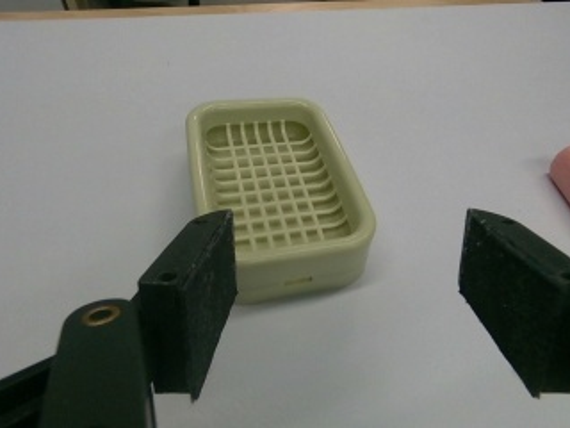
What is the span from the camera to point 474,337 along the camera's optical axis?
184 mm

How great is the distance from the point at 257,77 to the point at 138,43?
0.11 metres

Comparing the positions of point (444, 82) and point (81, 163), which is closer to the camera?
point (81, 163)

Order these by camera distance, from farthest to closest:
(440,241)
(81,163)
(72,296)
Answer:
(81,163)
(440,241)
(72,296)

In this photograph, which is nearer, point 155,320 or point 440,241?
point 155,320

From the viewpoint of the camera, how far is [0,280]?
0.19 meters

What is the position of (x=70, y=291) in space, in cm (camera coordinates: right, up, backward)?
(-10.1, -3.6, -18.7)

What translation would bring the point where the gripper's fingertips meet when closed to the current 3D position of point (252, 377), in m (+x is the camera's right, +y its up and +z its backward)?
(-0.030, -0.062, -0.054)

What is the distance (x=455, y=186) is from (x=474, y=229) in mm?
179

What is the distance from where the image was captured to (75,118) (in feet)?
0.89

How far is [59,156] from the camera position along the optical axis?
246 millimetres

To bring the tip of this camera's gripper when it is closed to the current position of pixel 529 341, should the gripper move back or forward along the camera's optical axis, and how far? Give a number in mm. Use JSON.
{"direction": "back", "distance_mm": 40}

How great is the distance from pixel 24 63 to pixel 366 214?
0.966 ft

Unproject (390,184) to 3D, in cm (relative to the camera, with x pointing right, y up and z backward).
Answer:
(7.0, 1.9, -25.2)

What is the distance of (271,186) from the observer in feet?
0.72

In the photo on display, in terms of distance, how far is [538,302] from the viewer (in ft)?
0.23

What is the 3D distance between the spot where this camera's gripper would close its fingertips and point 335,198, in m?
0.11

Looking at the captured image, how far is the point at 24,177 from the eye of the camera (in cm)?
23.2

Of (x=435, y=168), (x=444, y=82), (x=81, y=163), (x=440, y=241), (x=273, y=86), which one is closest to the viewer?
(x=440, y=241)

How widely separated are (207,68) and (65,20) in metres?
0.15

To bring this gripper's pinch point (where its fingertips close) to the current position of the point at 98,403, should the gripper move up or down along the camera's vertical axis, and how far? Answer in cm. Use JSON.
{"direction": "down", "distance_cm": 1.7}

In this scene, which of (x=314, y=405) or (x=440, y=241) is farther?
(x=440, y=241)

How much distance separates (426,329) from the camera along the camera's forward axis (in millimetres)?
186

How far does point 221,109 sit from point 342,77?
14.5 cm

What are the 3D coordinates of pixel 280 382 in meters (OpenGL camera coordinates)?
(-0.002, -0.072, -0.165)

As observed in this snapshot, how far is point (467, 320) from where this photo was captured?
191mm

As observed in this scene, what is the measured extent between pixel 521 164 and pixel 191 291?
28.7 cm
